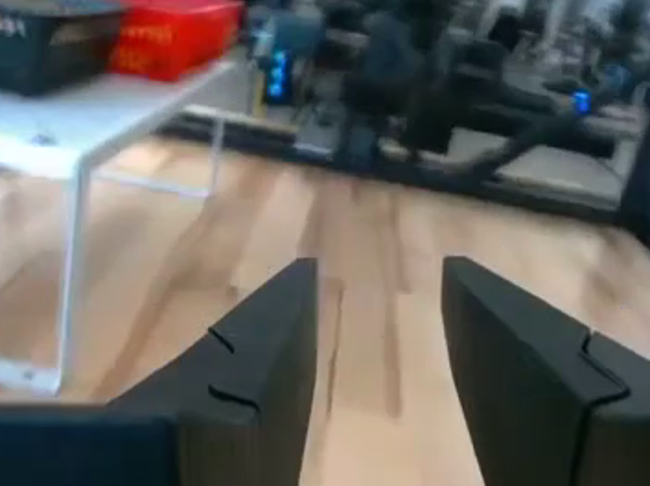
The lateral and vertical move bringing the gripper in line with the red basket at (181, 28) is 117 mm to the left and 9 mm up.
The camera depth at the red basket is 421 mm.
